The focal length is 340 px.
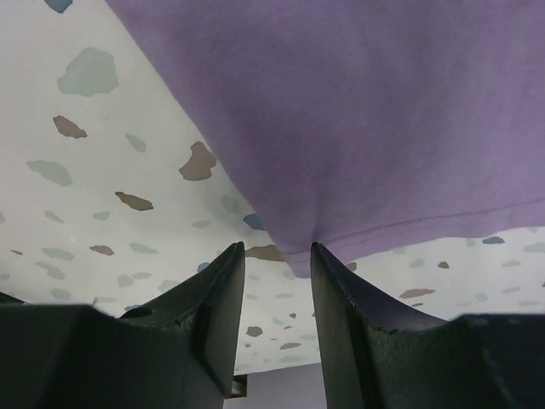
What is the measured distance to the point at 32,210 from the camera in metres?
0.142

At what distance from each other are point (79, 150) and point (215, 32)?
6.7 cm

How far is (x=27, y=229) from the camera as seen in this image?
0.151 m

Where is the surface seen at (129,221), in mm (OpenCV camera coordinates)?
(-67, 5, 148)

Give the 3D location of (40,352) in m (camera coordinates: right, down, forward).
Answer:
(-0.022, 0.013, 0.031)

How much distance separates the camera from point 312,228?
14.9 cm

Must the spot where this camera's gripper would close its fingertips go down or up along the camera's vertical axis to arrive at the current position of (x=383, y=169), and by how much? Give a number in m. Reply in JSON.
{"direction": "up", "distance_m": 0.033}

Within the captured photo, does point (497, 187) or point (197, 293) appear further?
point (497, 187)

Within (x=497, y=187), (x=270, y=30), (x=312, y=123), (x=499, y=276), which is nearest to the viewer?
(x=270, y=30)

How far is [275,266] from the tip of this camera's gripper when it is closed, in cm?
3.2

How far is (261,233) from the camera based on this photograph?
156 mm

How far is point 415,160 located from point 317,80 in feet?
0.162

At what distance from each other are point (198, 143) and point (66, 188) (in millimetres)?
60

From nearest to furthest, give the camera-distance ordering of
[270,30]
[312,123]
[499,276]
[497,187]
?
[270,30] → [312,123] → [497,187] → [499,276]

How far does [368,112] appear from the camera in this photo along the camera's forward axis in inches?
4.18

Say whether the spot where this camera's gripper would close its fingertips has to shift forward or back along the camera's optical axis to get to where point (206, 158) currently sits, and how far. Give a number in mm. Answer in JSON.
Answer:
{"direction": "back", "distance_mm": 28}

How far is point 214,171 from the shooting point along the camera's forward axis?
0.416 feet

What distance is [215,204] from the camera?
0.141 meters

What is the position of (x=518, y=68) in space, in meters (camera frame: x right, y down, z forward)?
(0.069, -0.041, 0.096)

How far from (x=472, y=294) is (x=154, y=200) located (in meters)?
0.194

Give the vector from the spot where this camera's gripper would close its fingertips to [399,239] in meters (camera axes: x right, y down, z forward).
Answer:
(0.057, -0.004, 0.006)

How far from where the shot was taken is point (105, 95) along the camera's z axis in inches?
4.01

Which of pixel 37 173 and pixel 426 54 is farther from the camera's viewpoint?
pixel 37 173

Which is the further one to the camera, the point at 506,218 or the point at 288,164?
the point at 506,218

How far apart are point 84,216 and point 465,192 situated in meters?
0.160

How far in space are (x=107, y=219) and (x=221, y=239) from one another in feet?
0.167

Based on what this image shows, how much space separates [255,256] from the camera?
17.2 cm
